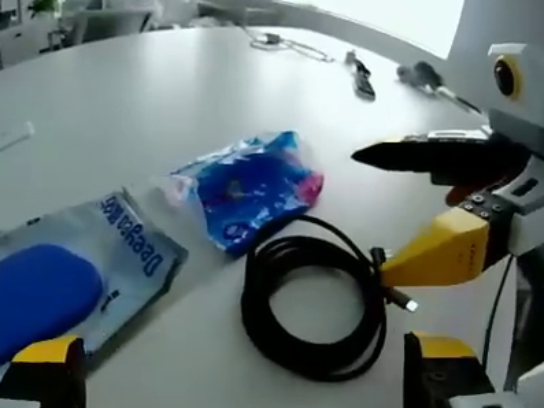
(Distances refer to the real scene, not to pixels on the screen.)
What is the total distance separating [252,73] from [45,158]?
440 millimetres

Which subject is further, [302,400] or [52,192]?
[52,192]

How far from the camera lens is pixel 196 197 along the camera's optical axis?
202 mm

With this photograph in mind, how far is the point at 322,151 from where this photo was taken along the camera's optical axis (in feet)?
1.171

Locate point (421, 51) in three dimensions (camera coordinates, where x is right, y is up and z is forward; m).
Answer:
(1.040, 1.026, 1.584)

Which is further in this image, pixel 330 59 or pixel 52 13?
pixel 52 13

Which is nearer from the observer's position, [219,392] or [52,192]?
[219,392]

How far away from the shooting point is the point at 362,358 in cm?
16.6

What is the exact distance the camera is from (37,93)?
1.244 ft

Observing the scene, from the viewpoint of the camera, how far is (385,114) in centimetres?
54.1

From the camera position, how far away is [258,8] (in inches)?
72.37

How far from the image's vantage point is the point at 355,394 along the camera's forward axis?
5.78 inches

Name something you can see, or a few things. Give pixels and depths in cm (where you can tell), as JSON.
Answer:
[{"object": "desk", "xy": [70, 85], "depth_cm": 41.4}, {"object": "blue tissue pack", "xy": [248, 188], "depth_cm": 25.2}, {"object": "coiled black cable", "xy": [313, 307]}]

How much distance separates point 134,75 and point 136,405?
53.5cm

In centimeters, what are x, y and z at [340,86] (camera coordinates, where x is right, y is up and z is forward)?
(16.2, 26.7, 61.8)

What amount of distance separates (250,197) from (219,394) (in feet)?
0.522

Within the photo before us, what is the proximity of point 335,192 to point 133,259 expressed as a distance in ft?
0.671

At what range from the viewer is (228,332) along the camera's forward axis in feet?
0.541
